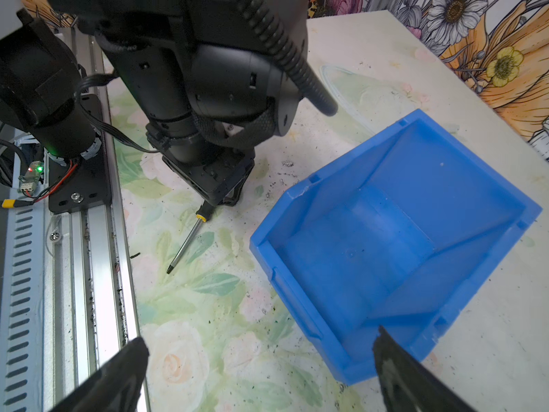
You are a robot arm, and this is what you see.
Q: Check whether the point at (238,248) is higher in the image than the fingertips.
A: Yes.
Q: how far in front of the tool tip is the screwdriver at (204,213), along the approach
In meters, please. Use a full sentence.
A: To be level with the screwdriver at (204,213), the gripper must still advance 0.206 m.
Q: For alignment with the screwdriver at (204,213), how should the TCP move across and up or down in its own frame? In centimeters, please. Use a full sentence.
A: The sideways and vertical offset from the gripper's axis to the screwdriver at (204,213) is 7.0 cm left and 4.3 cm down.
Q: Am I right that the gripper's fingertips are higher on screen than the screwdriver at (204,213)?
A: No.
